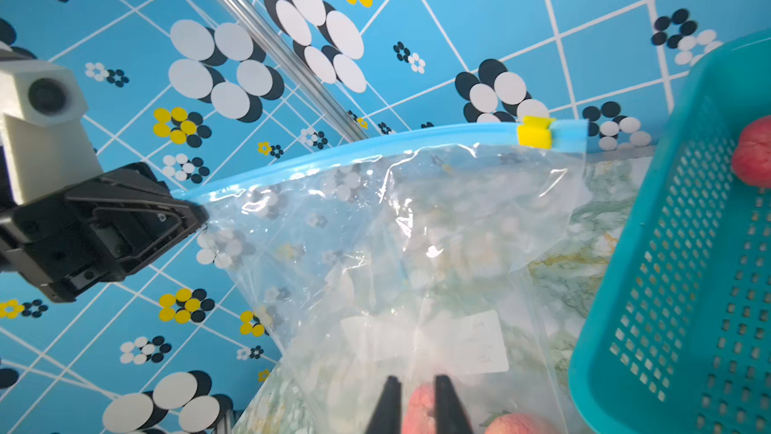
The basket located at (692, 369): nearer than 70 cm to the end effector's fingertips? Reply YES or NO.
YES

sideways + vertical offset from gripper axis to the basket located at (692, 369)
22.1 cm right, 11.1 cm down

